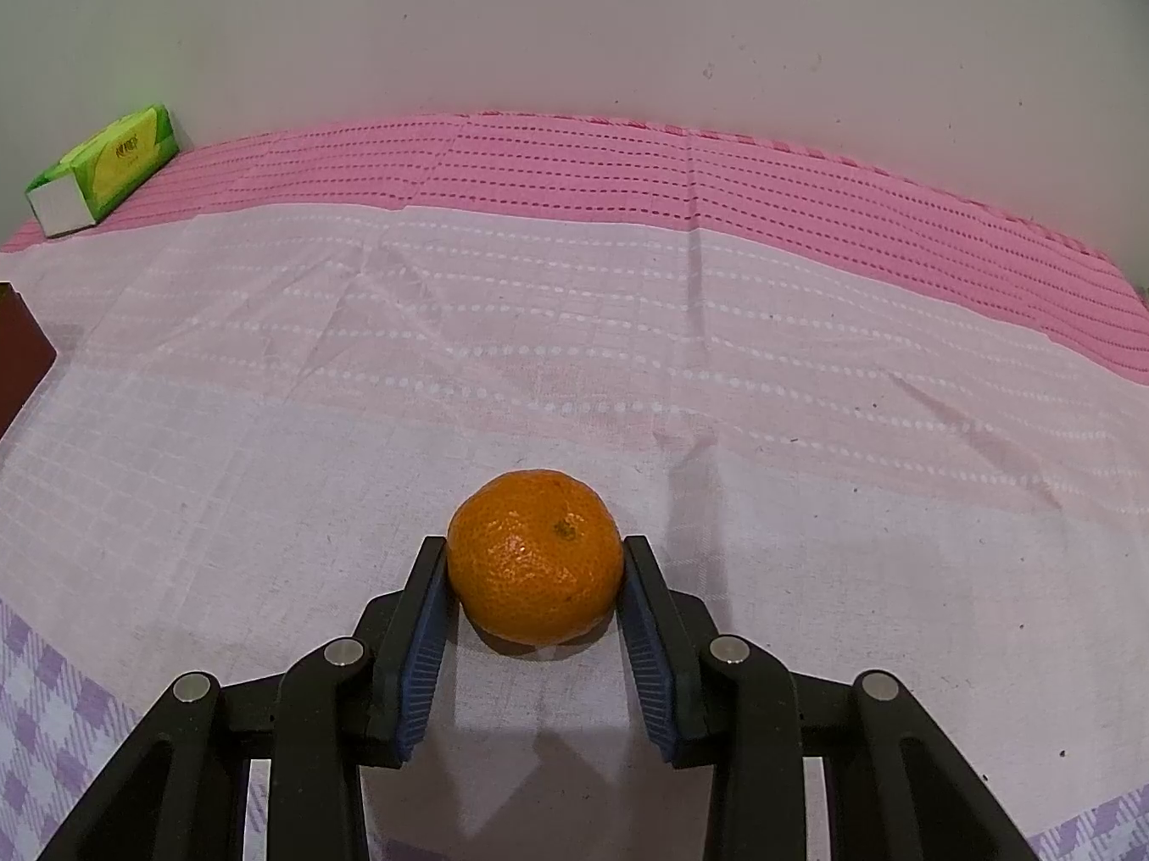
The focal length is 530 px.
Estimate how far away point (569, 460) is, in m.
0.151
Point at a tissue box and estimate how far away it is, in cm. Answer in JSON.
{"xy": [129, 155], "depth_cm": 31.6}
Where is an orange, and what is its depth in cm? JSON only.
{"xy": [534, 546], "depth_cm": 10.3}
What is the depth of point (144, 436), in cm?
15.9
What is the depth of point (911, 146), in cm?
27.8
